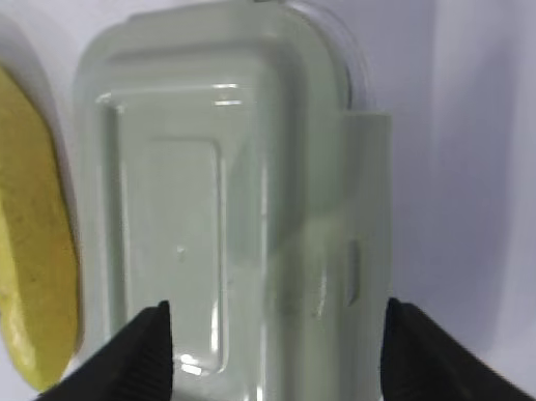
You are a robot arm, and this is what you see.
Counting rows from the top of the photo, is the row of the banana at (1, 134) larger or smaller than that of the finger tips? Smaller
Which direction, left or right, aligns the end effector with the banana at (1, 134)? Left
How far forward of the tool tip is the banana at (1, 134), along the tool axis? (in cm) ~14.1 centimeters
